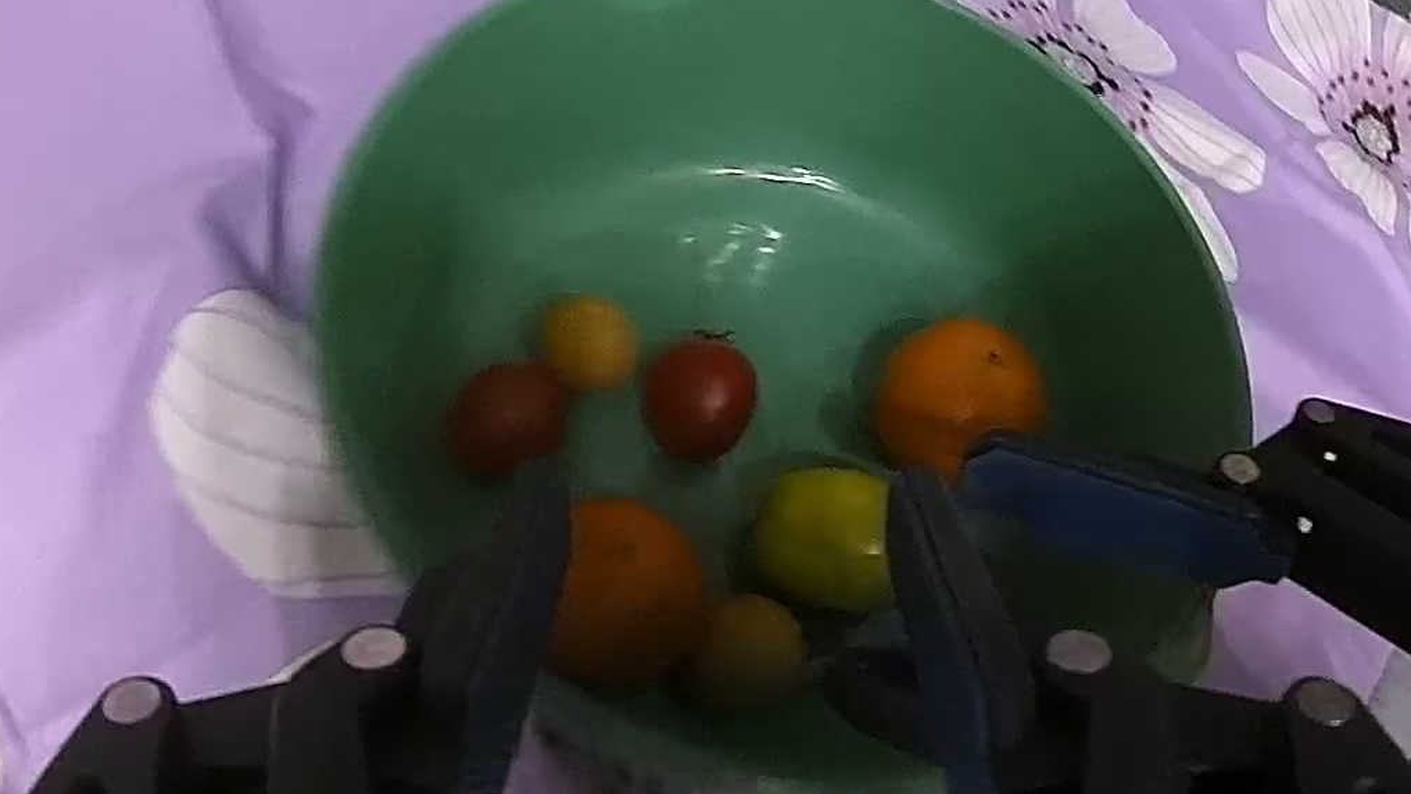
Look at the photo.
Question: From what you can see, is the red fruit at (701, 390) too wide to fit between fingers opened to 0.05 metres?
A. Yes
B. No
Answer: B.

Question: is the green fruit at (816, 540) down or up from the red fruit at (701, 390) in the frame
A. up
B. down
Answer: B.

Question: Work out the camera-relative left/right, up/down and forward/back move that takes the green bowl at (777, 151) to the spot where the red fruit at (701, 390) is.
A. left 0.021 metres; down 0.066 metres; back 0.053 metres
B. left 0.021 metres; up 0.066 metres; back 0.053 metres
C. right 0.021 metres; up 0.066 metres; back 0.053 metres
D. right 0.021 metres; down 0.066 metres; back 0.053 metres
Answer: A.

